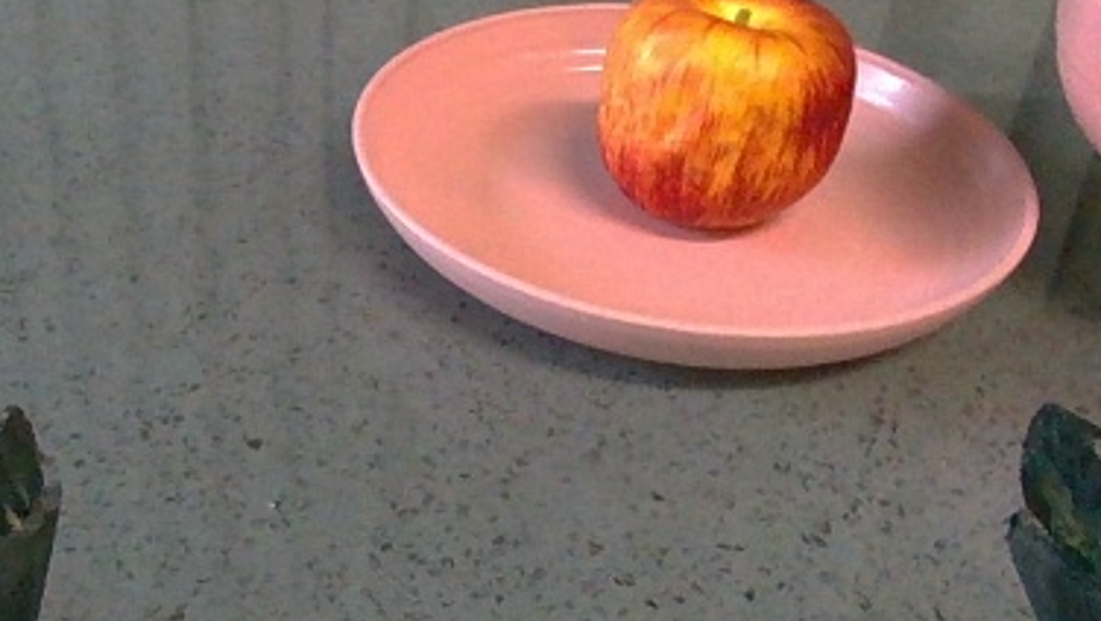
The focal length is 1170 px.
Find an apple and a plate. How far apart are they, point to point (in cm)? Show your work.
Apple: at (730, 71), depth ≈ 29.9 cm
Plate: at (475, 124), depth ≈ 38.4 cm
Offset across the image ≈ 6.1 cm
Depth offset = 38.4 - 29.9 = 8.5 cm
Total distance = √(offset across the image² + depth offset²) = √(6.1² + 8.5²) = 10.5 cm
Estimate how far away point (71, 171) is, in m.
0.374
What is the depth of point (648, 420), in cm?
27.5
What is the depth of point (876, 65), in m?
0.389
